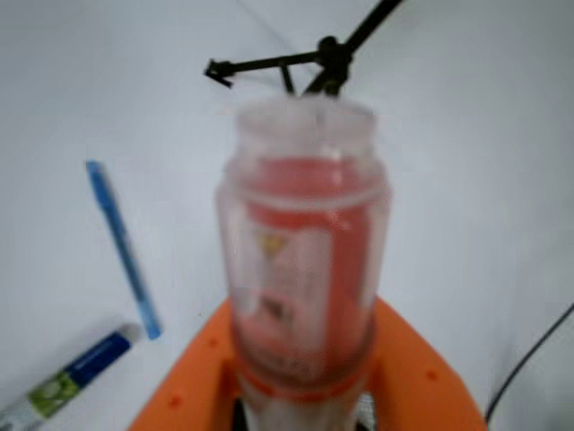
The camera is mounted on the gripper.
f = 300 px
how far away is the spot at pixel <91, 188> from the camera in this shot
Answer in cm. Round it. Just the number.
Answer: 24
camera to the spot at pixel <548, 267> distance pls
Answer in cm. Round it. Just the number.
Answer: 53
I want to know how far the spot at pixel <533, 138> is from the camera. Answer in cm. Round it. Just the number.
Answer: 39
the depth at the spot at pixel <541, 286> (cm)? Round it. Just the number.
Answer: 56
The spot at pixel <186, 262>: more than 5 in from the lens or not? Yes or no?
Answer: Yes.
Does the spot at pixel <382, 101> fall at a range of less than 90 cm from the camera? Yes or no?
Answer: Yes.
